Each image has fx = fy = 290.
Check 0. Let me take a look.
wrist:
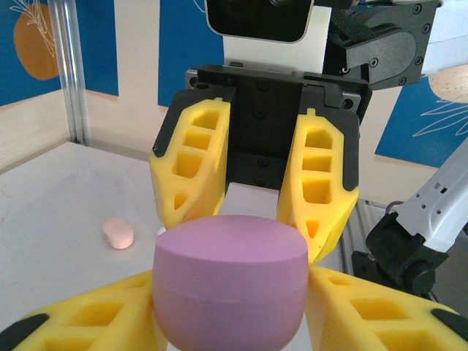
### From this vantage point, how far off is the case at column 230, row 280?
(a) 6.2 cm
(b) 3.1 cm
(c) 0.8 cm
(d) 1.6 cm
a

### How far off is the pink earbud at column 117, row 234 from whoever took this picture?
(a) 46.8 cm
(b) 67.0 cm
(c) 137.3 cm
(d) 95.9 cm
a

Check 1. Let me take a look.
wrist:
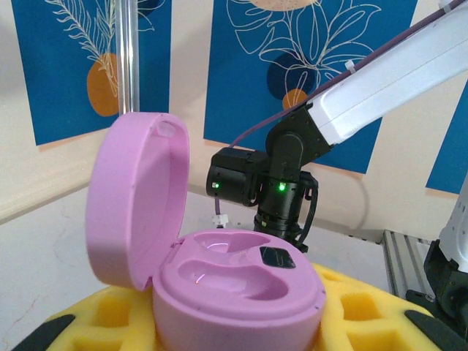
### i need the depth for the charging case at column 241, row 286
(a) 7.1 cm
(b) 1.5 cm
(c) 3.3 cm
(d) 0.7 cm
a

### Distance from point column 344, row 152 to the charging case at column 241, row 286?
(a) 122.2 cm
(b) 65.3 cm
b

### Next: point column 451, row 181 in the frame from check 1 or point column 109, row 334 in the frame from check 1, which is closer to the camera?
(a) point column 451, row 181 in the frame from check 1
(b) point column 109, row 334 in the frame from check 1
b

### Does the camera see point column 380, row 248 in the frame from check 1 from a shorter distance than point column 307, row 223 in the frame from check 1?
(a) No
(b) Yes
a

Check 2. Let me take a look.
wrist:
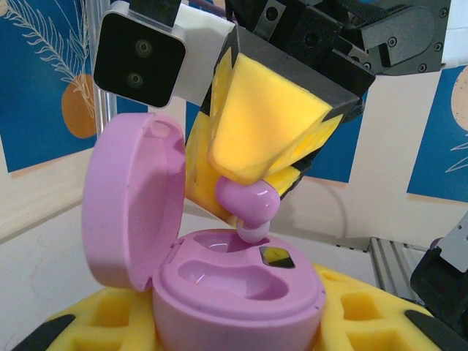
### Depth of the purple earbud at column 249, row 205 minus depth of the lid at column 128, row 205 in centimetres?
2.1 cm

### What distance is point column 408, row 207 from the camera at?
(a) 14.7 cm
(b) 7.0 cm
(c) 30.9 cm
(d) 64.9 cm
d

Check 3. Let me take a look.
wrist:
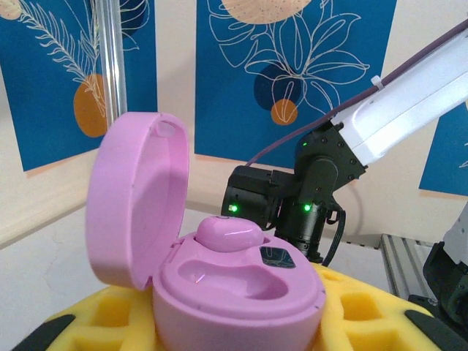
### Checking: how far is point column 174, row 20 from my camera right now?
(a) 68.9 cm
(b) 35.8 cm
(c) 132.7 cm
a

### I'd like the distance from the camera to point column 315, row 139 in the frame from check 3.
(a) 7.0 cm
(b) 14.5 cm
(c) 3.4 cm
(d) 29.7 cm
d

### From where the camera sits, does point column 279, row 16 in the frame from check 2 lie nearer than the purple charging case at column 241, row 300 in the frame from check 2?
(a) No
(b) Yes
a

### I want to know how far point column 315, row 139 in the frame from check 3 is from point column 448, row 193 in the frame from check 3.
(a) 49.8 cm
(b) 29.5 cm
a

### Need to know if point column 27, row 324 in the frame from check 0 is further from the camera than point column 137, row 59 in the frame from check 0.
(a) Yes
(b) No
b

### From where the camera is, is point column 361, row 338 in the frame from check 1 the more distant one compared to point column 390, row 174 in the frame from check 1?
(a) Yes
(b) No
b

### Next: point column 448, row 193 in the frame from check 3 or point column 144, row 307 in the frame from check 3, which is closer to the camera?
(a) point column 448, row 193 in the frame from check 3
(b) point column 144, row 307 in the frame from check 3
b

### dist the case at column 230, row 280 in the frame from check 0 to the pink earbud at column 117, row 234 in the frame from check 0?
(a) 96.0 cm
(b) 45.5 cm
b

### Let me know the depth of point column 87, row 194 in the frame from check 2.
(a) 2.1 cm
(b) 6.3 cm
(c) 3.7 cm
b

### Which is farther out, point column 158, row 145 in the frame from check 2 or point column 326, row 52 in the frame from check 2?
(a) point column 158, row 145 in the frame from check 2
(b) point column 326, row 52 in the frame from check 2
b

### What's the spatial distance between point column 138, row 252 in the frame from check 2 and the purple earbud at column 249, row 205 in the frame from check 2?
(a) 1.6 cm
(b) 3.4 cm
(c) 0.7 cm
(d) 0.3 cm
b

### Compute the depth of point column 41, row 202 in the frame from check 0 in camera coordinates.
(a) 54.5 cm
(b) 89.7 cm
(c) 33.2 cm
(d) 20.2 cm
a

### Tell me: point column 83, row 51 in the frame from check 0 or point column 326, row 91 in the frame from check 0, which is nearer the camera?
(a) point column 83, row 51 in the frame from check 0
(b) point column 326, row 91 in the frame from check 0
b

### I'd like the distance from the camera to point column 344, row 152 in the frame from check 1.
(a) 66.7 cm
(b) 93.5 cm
a

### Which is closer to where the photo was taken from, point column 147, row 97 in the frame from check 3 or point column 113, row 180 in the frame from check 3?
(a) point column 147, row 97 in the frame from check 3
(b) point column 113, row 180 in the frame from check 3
b

